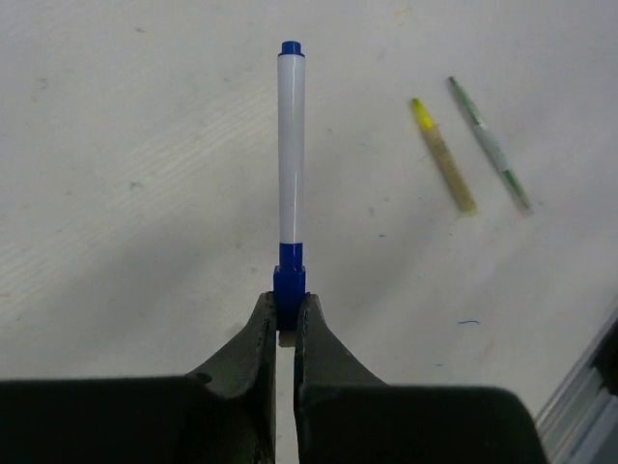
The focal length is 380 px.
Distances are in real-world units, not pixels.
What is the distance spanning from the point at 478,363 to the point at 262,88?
0.285m

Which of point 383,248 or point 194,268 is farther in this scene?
point 383,248

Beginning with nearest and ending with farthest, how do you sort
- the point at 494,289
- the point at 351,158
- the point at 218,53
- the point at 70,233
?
the point at 70,233 → the point at 218,53 → the point at 351,158 → the point at 494,289

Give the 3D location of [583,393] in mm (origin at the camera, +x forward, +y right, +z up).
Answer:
(382, 276, -163)

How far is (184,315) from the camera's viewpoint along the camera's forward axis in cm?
22.8

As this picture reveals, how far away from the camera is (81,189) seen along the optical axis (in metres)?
0.204

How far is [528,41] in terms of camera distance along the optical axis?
0.337 meters

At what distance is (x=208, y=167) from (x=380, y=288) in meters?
0.150

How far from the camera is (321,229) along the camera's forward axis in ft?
0.859

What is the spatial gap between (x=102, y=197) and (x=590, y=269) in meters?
0.444

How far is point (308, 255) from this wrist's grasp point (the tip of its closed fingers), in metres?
0.111

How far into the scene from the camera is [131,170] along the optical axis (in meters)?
0.213

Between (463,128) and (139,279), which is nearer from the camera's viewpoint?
(139,279)

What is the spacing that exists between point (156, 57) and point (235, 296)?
5.88 inches

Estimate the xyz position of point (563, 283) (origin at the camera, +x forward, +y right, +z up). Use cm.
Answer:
(36.9, 24.6, -4.8)

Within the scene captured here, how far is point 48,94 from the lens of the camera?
0.196m

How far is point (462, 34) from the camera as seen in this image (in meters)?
0.306

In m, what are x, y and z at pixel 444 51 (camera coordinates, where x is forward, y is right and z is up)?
(0.299, 0.104, 0.147)

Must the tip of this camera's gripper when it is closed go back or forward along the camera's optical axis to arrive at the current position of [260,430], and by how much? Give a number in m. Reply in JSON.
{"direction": "back", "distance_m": 0.091}

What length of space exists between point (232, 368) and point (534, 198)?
0.354 metres

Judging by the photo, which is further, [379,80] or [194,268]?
[379,80]

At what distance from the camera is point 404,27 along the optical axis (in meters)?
0.283

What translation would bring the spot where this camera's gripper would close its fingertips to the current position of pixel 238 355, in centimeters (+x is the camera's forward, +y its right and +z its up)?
(-6.2, -0.9, -0.3)

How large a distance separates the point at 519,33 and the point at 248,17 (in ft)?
0.812

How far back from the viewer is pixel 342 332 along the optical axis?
0.890ft

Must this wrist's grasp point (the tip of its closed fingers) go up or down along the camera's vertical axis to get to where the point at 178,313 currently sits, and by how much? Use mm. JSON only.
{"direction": "down", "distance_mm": 23}

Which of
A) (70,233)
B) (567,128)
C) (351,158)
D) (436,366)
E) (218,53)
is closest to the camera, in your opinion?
(70,233)
